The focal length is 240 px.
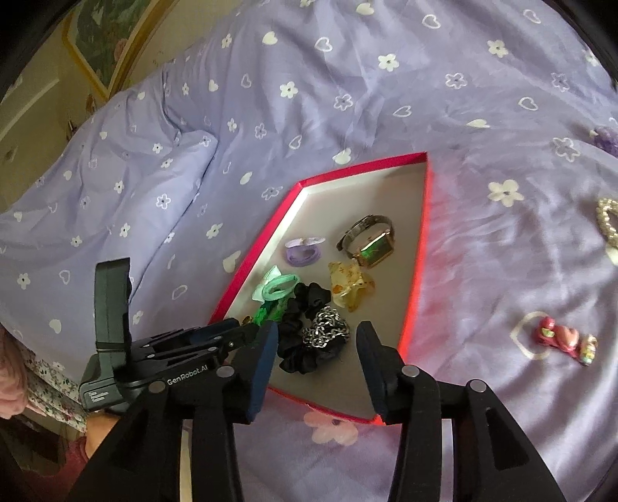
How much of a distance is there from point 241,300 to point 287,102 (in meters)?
0.463

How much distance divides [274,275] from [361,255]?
0.098m

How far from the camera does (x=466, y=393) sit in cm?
6.3

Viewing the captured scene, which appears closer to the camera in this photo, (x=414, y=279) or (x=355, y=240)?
(x=414, y=279)

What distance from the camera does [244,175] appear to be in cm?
52.9

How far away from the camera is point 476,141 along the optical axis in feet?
0.748

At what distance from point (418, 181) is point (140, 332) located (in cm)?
53.5

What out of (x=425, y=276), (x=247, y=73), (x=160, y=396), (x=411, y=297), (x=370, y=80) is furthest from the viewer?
(x=247, y=73)

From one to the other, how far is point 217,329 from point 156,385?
6.91 inches

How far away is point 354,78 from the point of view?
37.5cm

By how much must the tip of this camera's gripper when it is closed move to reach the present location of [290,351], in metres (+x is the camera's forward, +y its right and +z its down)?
(0.051, -0.020, 0.032)

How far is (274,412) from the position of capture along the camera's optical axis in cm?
15.3

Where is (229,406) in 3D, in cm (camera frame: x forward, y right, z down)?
(6.6, -2.8, 4.7)

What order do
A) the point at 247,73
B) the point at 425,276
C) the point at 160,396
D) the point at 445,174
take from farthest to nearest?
the point at 247,73, the point at 445,174, the point at 425,276, the point at 160,396

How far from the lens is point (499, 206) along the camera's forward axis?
176 mm

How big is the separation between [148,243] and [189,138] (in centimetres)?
39.0

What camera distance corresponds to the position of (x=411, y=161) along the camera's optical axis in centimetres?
26.2

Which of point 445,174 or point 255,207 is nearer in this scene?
point 445,174

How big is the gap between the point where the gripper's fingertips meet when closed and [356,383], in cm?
6.0

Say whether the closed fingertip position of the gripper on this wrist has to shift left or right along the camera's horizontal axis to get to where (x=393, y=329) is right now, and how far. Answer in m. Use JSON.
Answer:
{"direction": "right", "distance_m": 0.058}

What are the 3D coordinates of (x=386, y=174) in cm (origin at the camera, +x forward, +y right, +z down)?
(29.0, 9.6, -12.0)

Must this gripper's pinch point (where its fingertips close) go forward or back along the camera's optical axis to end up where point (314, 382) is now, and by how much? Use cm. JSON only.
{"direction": "forward", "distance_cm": 3.8}

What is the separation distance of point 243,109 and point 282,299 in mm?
570

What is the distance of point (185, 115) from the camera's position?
62.6cm

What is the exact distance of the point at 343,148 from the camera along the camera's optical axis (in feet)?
1.302

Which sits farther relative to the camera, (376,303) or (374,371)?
(376,303)

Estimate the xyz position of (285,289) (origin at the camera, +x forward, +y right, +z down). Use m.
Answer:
(0.242, -0.029, 0.025)
